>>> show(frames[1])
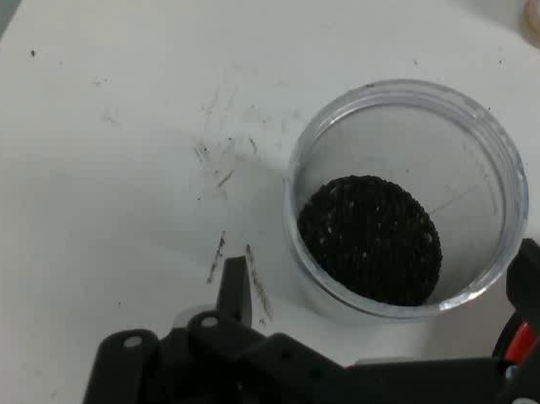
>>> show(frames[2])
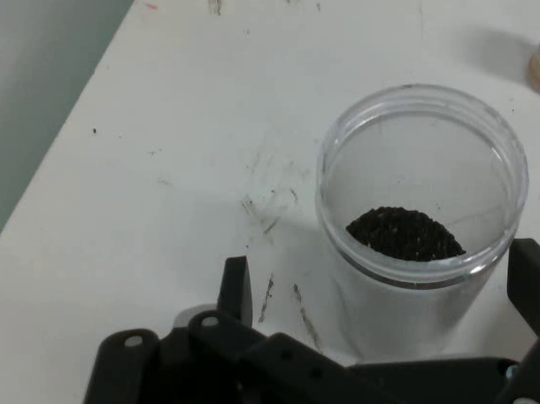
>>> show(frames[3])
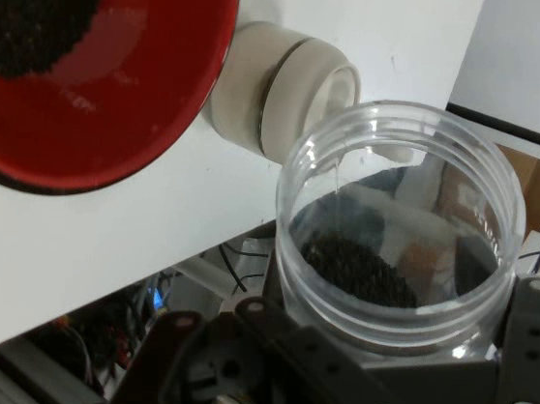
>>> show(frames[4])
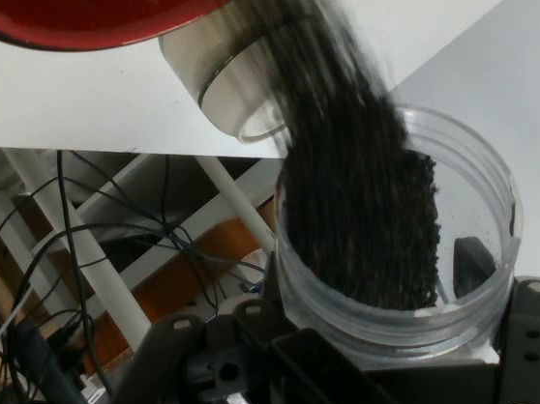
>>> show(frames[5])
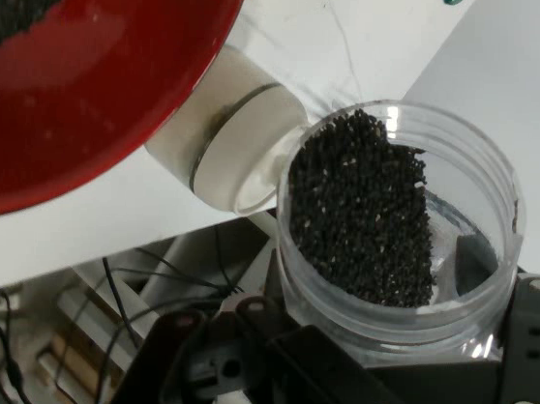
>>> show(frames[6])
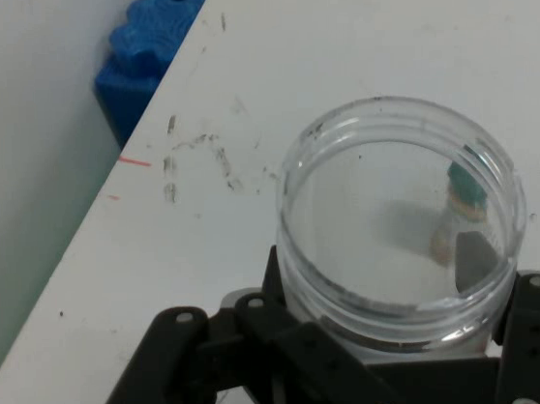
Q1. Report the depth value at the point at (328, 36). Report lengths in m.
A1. 0.603

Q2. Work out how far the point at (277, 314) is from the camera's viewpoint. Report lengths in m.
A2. 0.136

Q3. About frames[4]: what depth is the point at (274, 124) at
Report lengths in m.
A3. 0.336

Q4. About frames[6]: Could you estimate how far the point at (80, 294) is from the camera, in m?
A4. 0.453

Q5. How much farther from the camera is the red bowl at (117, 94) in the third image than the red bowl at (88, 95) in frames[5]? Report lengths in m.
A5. 0.041

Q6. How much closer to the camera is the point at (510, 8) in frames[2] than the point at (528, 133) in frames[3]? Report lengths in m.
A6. 0.526

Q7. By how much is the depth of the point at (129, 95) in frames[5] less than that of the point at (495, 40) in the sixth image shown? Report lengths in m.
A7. 0.339

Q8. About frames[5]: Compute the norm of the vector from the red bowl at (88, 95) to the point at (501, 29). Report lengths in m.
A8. 0.931

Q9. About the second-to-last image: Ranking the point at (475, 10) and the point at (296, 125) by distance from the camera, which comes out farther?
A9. point at (475, 10)

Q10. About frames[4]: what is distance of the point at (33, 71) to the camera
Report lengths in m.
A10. 0.299

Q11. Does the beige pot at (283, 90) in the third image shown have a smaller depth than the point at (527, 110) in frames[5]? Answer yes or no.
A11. yes

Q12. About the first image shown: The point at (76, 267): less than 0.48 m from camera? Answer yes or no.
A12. yes

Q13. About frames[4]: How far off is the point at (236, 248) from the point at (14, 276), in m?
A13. 0.697

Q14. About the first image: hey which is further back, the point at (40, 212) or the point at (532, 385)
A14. point at (40, 212)

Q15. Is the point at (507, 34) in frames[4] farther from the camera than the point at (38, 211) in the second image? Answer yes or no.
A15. yes

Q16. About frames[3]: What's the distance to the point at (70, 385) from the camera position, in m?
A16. 0.631

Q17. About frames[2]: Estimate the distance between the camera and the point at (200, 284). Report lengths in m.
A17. 0.350

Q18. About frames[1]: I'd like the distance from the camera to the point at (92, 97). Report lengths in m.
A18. 0.348

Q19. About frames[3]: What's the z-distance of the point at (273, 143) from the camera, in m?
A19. 0.353

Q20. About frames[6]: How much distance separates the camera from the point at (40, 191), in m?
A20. 0.650

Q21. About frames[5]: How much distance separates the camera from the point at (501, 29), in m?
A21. 1.003

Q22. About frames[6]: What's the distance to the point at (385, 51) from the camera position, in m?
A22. 0.585

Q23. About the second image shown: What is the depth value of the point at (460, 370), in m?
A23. 0.113

